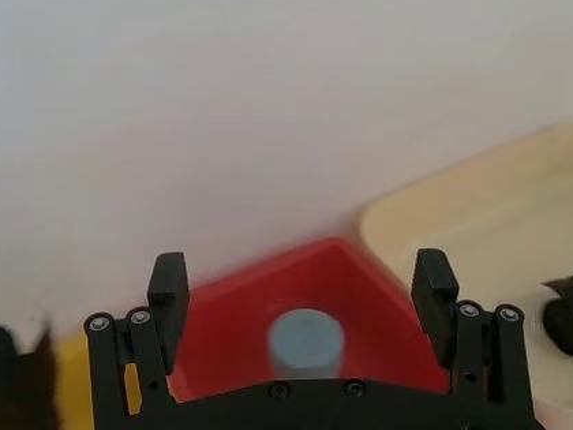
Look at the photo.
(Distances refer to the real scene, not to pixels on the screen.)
How far off is point (334, 68) from point (118, 391)? Reply in plain English.

Approximately 33.7 centimetres.

Depth reading at point (210, 351)? Reply in plain English.

Estimated at 45.6 centimetres.

Find the depth of point (366, 209). Reply in plain English.

It's 52.2 centimetres away.

Compute the depth of point (334, 68) in camera coordinates. Reply in plain English.

Close to 41.6 centimetres.

